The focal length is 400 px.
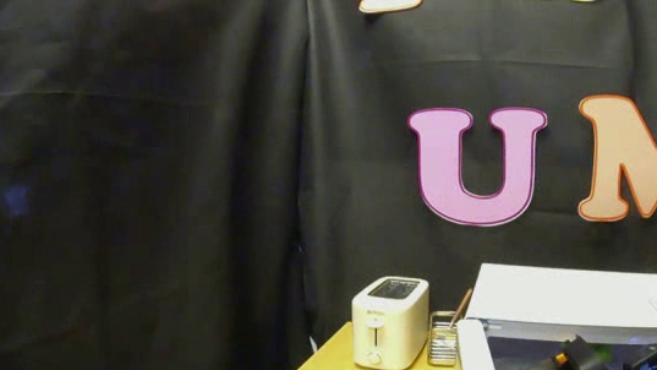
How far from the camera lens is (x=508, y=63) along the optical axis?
0.766 m

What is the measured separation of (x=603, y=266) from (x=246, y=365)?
83.6 centimetres

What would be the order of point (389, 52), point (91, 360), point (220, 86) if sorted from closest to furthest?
point (91, 360)
point (220, 86)
point (389, 52)

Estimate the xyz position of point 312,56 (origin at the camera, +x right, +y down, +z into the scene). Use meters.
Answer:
(-0.052, -0.374, 0.964)

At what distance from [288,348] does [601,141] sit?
930mm

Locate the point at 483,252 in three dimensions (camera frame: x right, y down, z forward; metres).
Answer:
(0.341, 0.166, 0.800)

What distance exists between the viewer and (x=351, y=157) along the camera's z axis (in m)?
0.935

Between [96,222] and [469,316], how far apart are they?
1.844ft

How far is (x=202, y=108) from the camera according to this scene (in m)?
0.741

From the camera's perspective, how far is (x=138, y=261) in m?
0.604

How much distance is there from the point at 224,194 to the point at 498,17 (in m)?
0.744

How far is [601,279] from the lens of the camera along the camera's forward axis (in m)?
0.477

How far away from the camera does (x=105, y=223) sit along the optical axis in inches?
22.00

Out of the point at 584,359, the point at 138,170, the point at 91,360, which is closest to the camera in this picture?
the point at 584,359

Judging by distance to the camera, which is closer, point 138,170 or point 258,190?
point 138,170

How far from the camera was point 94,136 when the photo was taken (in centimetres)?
54.5

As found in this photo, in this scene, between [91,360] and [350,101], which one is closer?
[91,360]

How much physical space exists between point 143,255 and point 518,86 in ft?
2.708

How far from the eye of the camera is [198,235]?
0.719 m

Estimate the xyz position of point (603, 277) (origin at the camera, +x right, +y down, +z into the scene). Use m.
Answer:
(0.431, 0.153, 0.488)

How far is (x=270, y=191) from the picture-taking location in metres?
0.893

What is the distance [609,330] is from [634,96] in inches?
24.35
